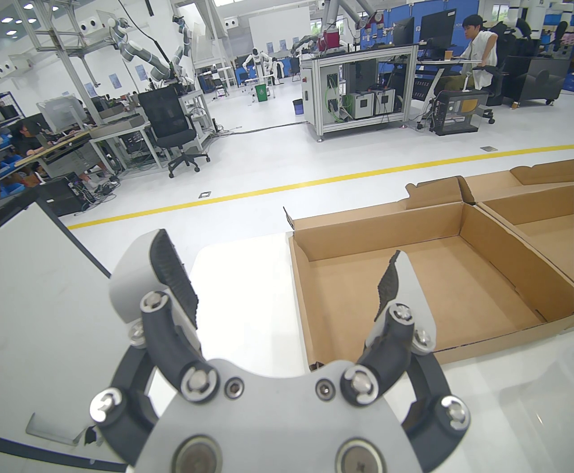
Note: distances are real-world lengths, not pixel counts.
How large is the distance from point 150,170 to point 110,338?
11.552ft

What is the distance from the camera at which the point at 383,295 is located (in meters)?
0.105

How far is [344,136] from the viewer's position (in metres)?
2.955

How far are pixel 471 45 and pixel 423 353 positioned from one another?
12.803 ft

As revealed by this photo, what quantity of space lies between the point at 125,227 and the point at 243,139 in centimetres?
229.9

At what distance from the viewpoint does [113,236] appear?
206.7cm

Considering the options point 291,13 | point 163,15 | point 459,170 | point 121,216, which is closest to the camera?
point 459,170

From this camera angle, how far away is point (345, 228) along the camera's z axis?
386 millimetres

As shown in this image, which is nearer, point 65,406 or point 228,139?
point 65,406

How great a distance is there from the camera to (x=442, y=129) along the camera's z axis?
2562 mm

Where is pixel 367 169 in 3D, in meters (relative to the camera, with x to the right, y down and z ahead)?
(0.896, -0.708, 2.171)

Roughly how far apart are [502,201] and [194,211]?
218.7 cm

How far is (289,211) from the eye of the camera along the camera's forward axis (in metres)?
1.863

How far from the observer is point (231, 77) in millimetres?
5852

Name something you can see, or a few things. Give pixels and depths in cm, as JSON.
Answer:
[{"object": "cardboard box", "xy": [449, 287], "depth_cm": 31.5}]

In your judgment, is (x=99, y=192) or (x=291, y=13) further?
(x=291, y=13)

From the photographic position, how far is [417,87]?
2.888 metres

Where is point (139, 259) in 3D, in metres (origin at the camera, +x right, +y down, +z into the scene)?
(-0.059, 0.008, 0.088)
